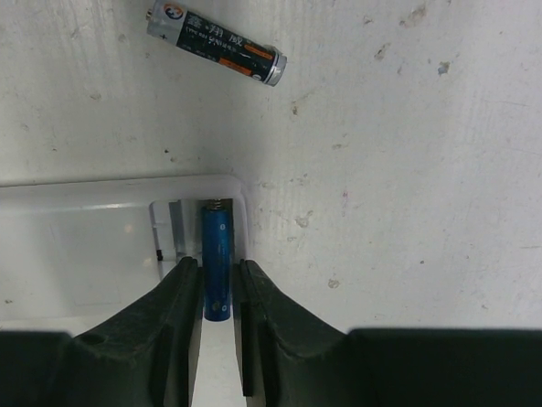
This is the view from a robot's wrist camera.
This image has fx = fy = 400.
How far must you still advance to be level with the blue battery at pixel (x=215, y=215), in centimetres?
0.6 cm

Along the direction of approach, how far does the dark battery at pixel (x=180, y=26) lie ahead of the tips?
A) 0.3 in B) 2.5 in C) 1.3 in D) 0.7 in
C

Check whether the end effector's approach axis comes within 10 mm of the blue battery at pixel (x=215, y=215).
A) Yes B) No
B

